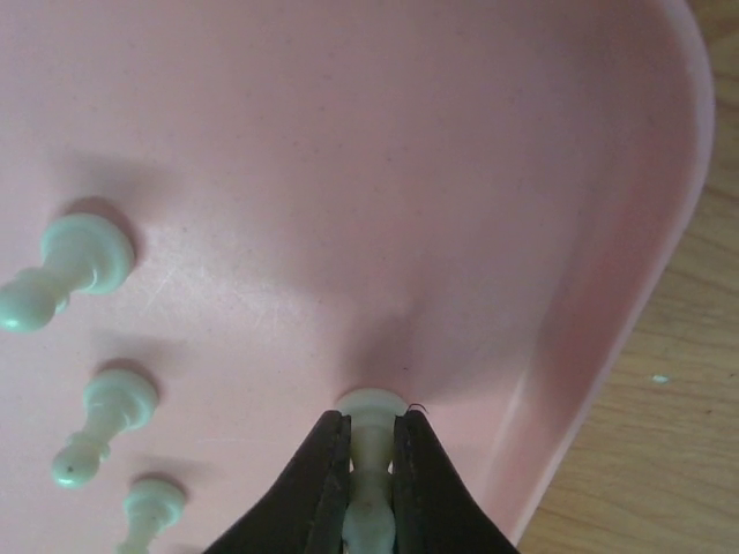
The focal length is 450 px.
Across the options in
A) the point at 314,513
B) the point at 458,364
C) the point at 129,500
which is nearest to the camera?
the point at 314,513

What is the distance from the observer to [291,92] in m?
0.071

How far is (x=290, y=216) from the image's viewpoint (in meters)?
0.082

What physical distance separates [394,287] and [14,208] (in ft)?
0.237

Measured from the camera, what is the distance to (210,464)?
0.118m

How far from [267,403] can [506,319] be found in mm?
58

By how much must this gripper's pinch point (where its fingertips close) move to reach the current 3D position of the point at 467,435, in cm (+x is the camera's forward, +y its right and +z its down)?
(1.4, 2.2, 0.5)

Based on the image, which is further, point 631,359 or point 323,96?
point 631,359

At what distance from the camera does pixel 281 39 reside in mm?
68

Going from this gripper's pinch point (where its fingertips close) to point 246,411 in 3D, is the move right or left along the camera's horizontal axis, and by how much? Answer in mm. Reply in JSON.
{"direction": "left", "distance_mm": 30}

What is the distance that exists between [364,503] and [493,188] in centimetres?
6.0

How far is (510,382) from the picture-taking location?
0.328ft

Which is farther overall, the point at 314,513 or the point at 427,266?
the point at 427,266

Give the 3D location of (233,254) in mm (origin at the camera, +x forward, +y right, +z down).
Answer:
(86, -26, -4)

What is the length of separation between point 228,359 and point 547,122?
7.8cm

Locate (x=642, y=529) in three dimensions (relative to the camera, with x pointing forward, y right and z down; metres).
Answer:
(0.130, 0.079, 0.073)

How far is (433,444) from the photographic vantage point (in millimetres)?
73

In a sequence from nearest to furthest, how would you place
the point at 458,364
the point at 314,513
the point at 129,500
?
the point at 314,513 → the point at 458,364 → the point at 129,500

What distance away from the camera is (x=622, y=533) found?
13.2 centimetres

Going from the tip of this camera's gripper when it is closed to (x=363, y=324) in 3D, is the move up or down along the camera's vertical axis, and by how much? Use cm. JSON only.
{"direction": "up", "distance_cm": 2.4}

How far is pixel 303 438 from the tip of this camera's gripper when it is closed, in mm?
24

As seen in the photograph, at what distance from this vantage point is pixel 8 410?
0.360 feet

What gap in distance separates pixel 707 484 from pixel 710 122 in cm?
10.4

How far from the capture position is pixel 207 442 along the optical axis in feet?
0.372

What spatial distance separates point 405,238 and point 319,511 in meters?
0.047

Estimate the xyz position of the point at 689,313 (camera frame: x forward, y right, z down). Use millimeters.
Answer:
(93, 66, 8)

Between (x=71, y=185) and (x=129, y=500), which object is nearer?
(x=71, y=185)
